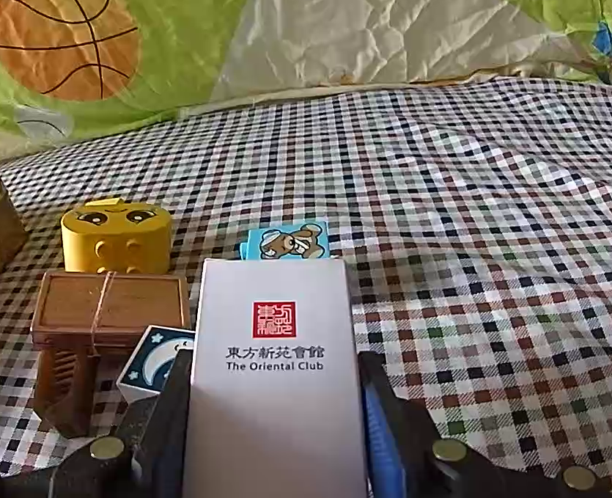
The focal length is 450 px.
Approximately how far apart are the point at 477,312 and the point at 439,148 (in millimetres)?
172

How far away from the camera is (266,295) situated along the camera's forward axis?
118 mm

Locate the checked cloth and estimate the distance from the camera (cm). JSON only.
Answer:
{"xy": [525, 291], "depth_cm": 20.2}

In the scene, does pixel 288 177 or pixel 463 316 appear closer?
pixel 463 316

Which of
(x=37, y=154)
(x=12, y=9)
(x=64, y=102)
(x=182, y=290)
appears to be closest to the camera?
(x=182, y=290)

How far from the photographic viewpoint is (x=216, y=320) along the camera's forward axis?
0.112 m

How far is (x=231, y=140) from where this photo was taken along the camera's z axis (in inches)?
14.96

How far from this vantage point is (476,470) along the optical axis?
0.070 meters

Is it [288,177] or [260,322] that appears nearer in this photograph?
[260,322]

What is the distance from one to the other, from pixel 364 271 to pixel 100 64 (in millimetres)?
324

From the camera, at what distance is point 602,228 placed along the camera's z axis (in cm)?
23.4

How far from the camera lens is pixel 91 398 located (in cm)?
17.5

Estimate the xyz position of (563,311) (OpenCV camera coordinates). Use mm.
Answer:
(124, 30, 190)

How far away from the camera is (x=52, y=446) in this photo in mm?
158

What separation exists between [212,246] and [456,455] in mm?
209

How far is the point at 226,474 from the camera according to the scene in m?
0.088

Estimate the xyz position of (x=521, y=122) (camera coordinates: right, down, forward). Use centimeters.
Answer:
(18.7, -10.8, 34.6)

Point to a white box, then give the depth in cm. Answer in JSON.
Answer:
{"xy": [275, 400], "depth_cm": 9.9}

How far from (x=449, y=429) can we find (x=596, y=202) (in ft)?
0.653
